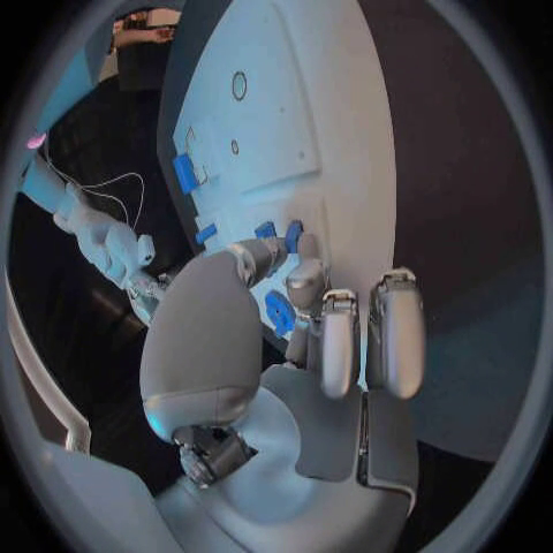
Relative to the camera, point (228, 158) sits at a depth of 6.0 inches.
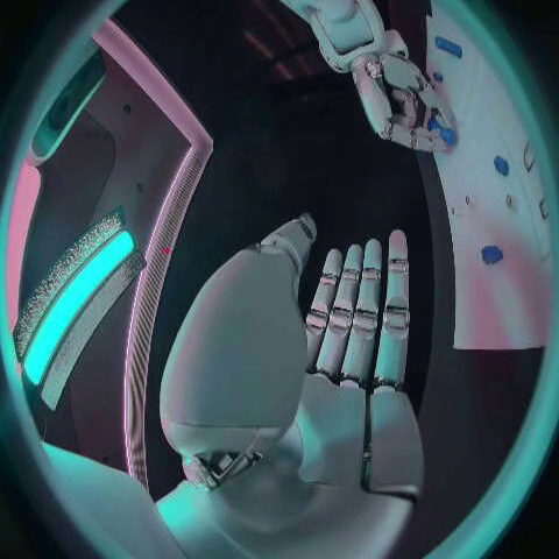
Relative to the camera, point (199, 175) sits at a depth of 55.6 inches.
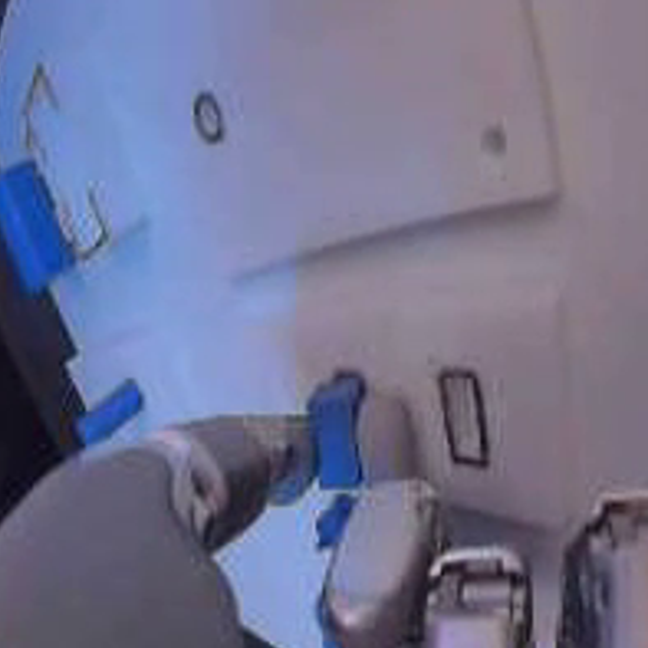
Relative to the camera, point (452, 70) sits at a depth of 3.4 inches.
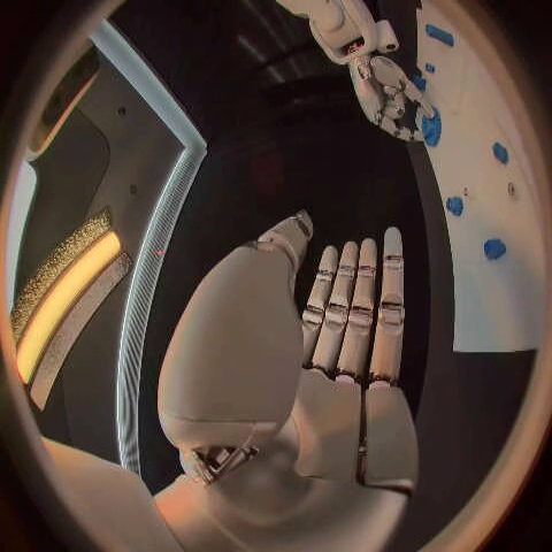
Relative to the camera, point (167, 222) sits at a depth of 48.1 inches.
